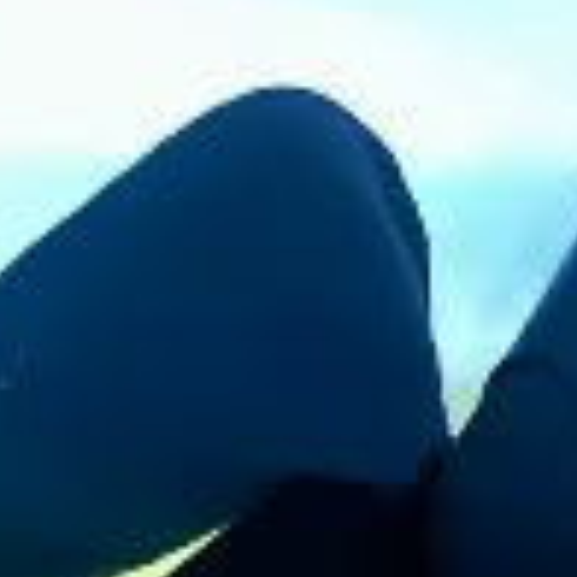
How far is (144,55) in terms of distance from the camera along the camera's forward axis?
429mm

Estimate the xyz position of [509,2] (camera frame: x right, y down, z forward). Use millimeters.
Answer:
(71, -92, 449)

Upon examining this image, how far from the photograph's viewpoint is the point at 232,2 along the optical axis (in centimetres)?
43.2

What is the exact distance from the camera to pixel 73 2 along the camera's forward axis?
0.422 meters

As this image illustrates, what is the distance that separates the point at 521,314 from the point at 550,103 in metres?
0.071

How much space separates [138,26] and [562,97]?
0.139 meters

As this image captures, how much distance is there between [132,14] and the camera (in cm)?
42.6

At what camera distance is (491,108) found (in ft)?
1.487

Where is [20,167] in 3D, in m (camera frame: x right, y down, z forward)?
(-0.080, -0.036, 0.427)

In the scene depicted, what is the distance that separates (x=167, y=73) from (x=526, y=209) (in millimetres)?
123

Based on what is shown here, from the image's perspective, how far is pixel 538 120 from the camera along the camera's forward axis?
45.7cm

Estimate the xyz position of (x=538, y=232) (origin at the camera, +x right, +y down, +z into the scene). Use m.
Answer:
(0.081, -0.018, 0.454)

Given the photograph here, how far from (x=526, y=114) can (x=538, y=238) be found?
41 mm

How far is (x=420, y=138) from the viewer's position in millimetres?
450

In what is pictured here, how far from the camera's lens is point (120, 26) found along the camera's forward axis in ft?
1.399

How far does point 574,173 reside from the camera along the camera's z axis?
45.8 centimetres

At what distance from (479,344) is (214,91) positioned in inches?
4.52
